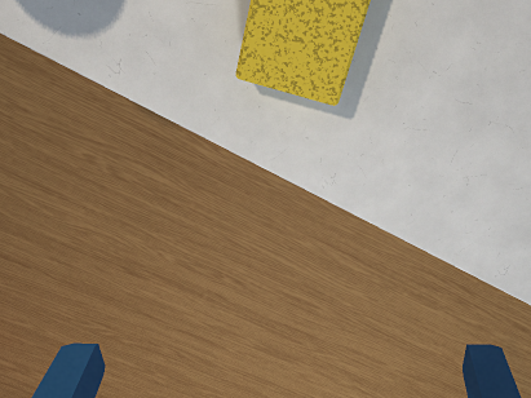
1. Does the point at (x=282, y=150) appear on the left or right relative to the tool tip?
left
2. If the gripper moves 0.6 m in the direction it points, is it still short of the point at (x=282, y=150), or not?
No.
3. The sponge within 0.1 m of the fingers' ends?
No.
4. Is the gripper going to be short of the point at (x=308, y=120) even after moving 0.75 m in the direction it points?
No.
